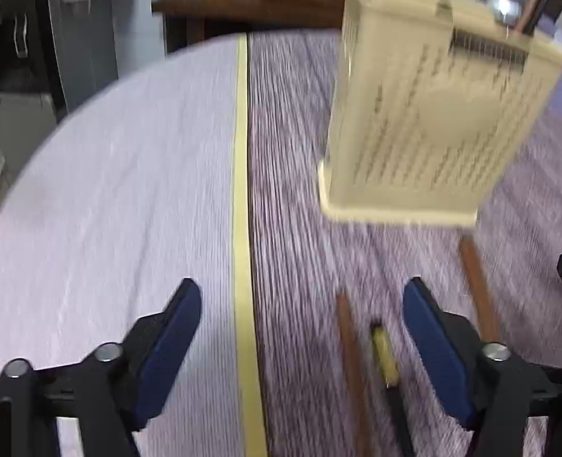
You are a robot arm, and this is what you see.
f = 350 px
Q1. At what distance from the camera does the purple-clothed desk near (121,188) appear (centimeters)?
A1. That's 25.2 cm.

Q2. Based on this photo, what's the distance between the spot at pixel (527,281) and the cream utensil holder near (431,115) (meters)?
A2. About 0.159 m apart.

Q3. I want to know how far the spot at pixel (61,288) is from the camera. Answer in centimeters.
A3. It's about 19.2 cm away.

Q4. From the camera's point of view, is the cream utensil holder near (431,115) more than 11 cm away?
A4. Yes

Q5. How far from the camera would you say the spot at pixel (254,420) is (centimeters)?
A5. Somewhere near 15.8 cm.

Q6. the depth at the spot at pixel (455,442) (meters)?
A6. It's about 0.149 m away.

